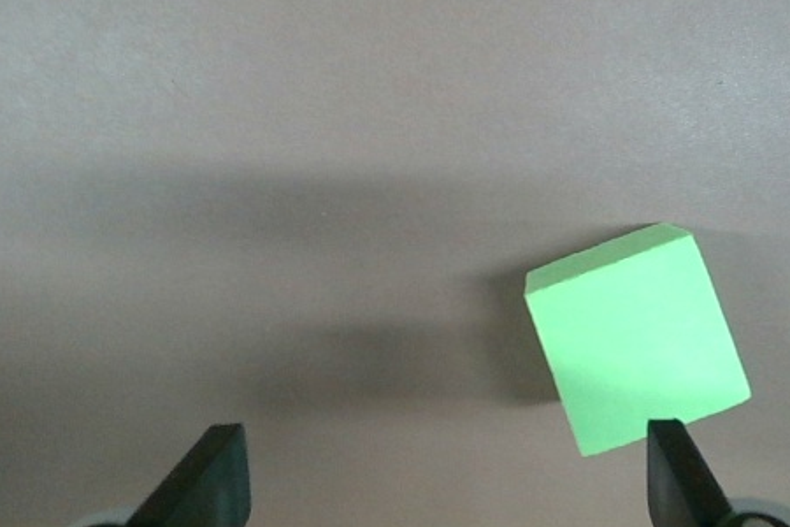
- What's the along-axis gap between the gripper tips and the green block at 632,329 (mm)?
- Roughly 56 mm.
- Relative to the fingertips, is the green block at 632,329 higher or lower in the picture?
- Higher.
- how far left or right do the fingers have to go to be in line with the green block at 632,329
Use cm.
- Right: 5.6 cm.
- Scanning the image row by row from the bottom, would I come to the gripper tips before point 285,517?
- No.
